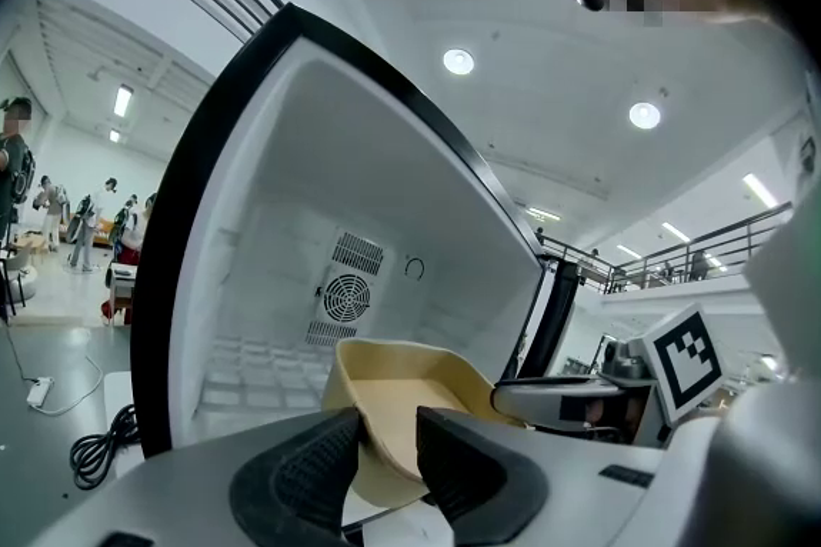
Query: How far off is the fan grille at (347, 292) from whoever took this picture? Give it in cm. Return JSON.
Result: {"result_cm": 34.3}
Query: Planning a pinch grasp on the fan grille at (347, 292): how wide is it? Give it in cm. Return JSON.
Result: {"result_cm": 7.5}
